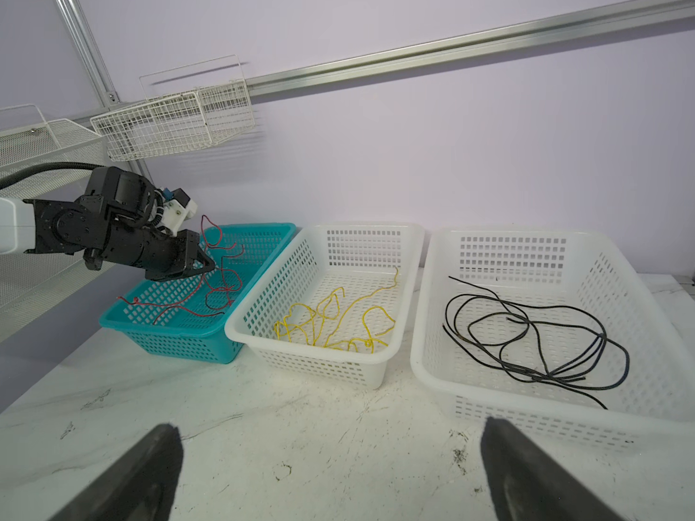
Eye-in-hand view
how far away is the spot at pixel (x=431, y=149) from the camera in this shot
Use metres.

0.610 m

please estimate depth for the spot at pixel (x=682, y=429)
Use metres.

0.288 m

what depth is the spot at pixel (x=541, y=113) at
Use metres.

0.539 m

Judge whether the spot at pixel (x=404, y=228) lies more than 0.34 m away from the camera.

Yes

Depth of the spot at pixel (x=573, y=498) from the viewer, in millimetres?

68 mm

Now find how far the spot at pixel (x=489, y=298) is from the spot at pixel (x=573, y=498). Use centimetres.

54.0 cm

